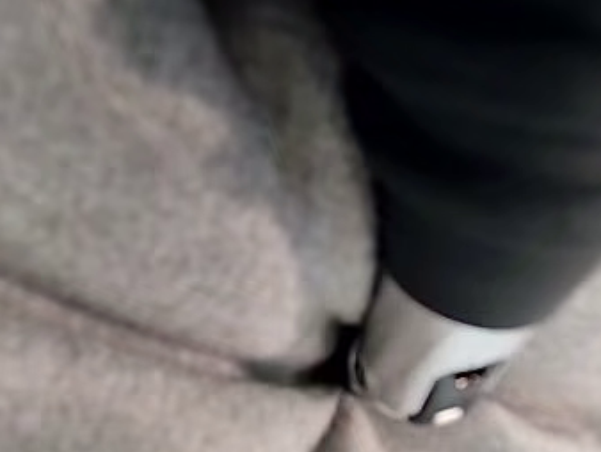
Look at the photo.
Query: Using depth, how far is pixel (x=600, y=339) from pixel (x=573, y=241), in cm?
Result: 5.5 cm
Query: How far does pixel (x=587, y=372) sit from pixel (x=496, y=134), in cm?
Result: 7.3 cm
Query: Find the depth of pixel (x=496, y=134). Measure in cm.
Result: 6.7 cm
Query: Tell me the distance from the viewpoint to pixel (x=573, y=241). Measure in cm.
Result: 7.2 cm
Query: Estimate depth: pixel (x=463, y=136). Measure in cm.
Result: 7.0 cm
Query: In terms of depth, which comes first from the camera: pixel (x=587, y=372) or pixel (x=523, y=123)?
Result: pixel (x=523, y=123)
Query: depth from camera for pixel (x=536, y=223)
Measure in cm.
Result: 7.3 cm
